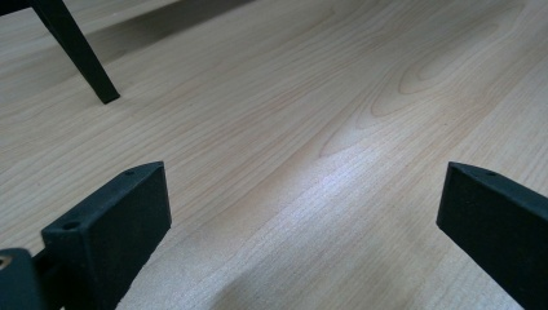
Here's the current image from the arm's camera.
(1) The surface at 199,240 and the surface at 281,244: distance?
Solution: around 4.3 cm
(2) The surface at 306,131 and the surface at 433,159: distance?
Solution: around 8.0 cm
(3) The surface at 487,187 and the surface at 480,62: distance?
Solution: around 20.9 cm
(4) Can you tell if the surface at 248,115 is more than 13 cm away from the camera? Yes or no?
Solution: yes
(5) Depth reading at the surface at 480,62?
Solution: around 22.7 cm
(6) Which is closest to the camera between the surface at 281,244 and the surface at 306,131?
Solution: the surface at 281,244
